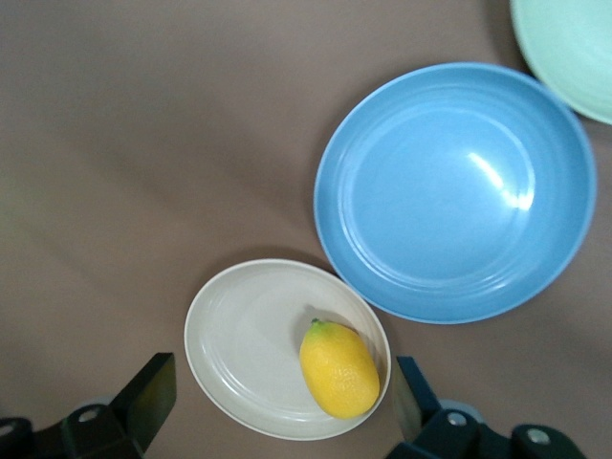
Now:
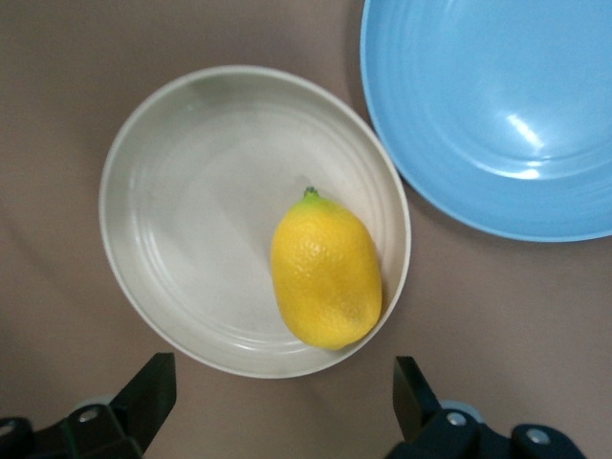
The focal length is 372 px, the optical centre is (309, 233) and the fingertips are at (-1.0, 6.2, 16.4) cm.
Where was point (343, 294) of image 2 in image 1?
[353, 384]
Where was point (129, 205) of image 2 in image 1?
[202, 344]
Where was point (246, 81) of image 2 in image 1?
[258, 263]
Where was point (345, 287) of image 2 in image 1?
[353, 379]
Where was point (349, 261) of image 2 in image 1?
[350, 364]
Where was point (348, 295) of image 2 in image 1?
[356, 383]
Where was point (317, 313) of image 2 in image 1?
[339, 399]
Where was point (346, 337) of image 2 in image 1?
[361, 409]
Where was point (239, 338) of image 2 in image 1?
[296, 413]
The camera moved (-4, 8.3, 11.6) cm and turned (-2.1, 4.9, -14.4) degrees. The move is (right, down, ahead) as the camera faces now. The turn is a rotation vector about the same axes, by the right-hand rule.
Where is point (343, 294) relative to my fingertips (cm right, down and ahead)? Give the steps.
In image 1: (353, 384)
Lens distortion: small
With the camera's turn undone = (353, 384) rotated by (2.1, -4.9, 14.4) degrees = (284, 370)
Parallax in y = 370 - 294 = 76 px
Pixels from centre = 370 - 233 = 137 px
Depth = (focal length * move down - pixels from centre * move ahead) / parallax = (372 * 8.3 - 137 * 11.6) / 76 = (3087.6 - 1589.2) / 76 = 1498.4 / 76 = 19.7 cm
Right of the camera = (x - centre x) * depth / focal length = (343 - 309) * 19.7 / 372 = 1.8 cm
Down from the camera = (y - centre y) * depth / focal length = (294 - 233) * 19.7 / 372 = 3.2 cm
From the fingertips = (right, down, depth) - fingertips = (1.8, 3.2, 19.7) - (-1.0, 6.2, 16.4) = (2.8, -3.0, 3.3) cm
Between the fingers? no
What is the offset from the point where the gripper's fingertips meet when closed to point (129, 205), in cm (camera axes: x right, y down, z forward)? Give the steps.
In image 1: (202, 344)
Lens distortion: small
With the camera's turn undone = (202, 344) rotated by (2.1, -4.9, 14.4) degrees = (145, 298)
Parallax in y = 298 - 205 = 93 px
Pixels from centre = 298 - 233 = 65 px
Depth = (focal length * move down - pixels from centre * move ahead) / parallax = (372 * 8.3 - 65 * 11.6) / 93 = (3087.6 - 754) / 93 = 2333.6 / 93 = 25.1 cm
Right of the camera = (x - centre x) * depth / focal length = (129 - 309) * 25.1 / 372 = -12.1 cm
Down from the camera = (y - centre y) * depth / focal length = (205 - 233) * 25.1 / 372 = -1.9 cm
From the fingertips = (right, down, depth) - fingertips = (-12.1, -1.9, 25.1) - (-1.0, 6.2, 16.4) = (-11.1, -8.1, 8.7) cm
Between the fingers? no
